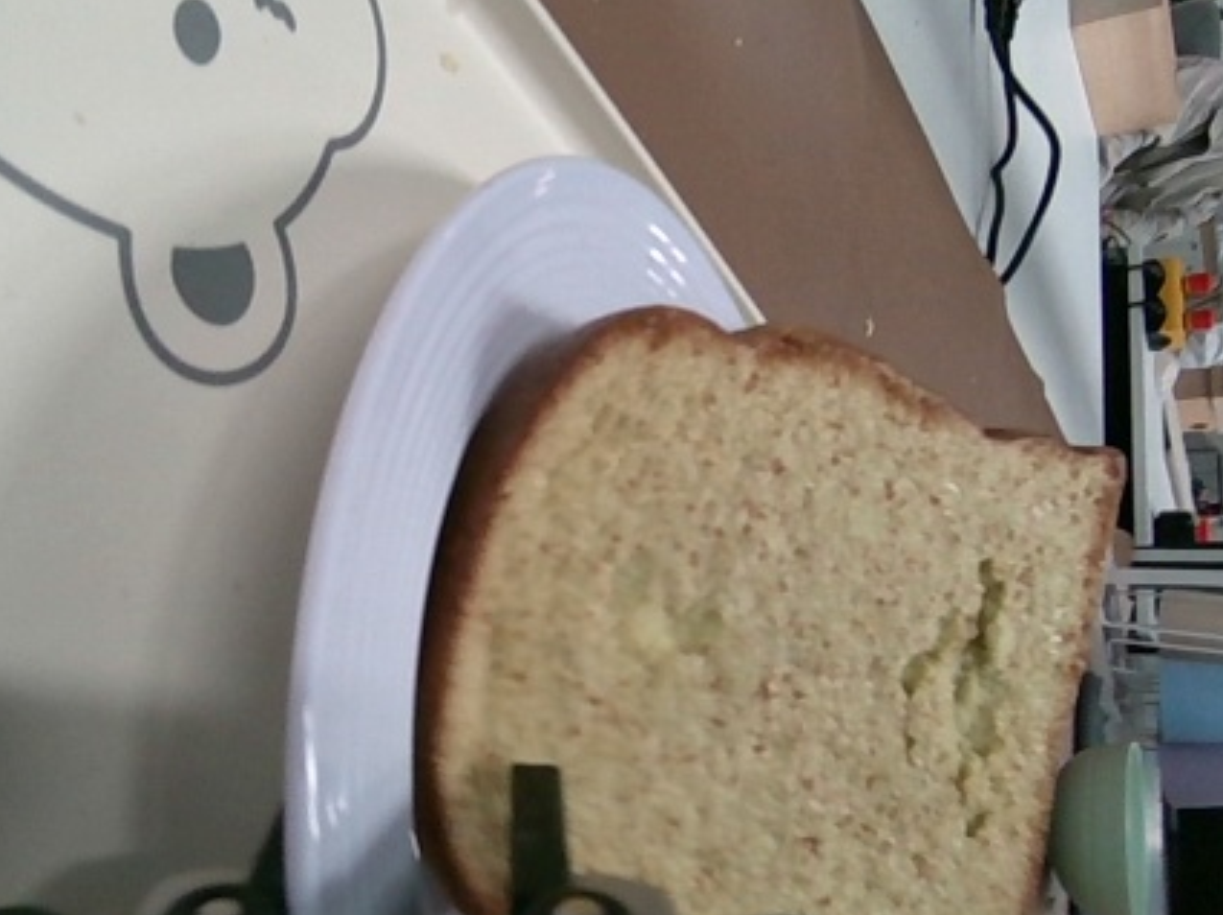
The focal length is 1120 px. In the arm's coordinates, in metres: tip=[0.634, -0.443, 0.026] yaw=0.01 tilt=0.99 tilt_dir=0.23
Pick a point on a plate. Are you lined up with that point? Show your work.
Plate: pixel (559, 246)
Going straight down, the gripper lands at: (290, 843)
Error right in the picture ≈ 0.024 m
Error up in the picture ≈ 0.097 m
Picture right, in the arm's axes = (cos(yaw), sin(yaw)) = (cos(0.01), sin(0.01)) = (1.000, 0.010)
Picture up, in the arm's axes = (-sin(yaw), cos(yaw)) = (-0.010, 1.000)
Move = error right · picture right + error up · picture up = 0.024 · (1.000, 0.010) + 0.097 · (-0.010, 1.000) = (0.023, 0.097) m
New position = tip + move = (0.634, -0.443) + (0.023, 0.097) = (0.657, -0.346) m
Distance to move = √(0.023² + 0.097²) = 0.100 m
Lined up (within 0.02 m)? 0.100 ≥ 0.02, so no
